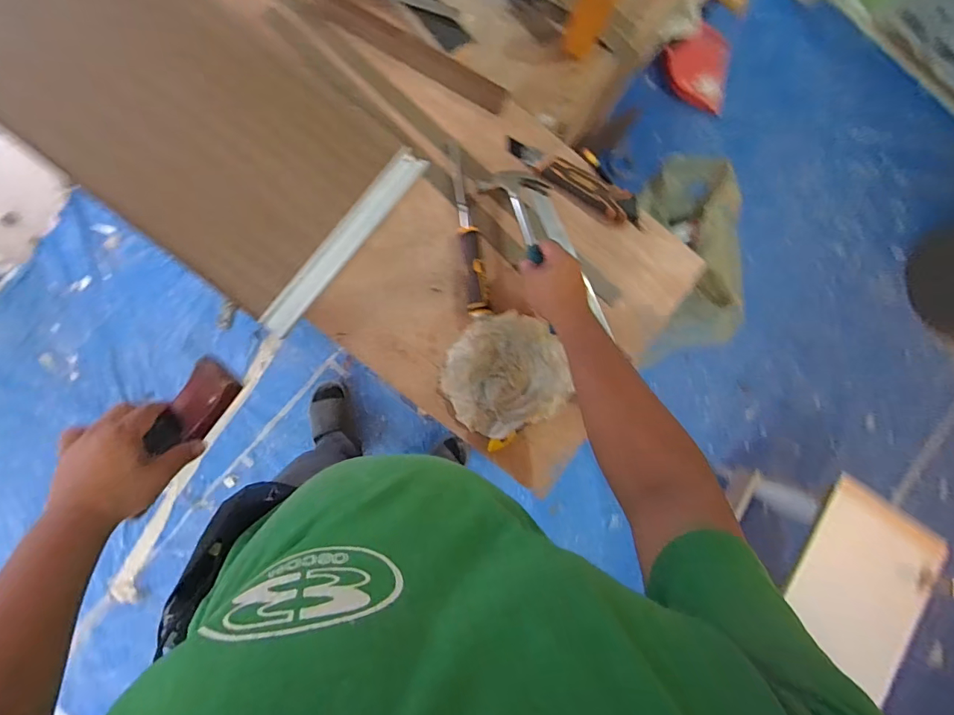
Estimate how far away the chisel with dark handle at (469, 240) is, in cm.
66.4
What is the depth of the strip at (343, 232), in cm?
64.3
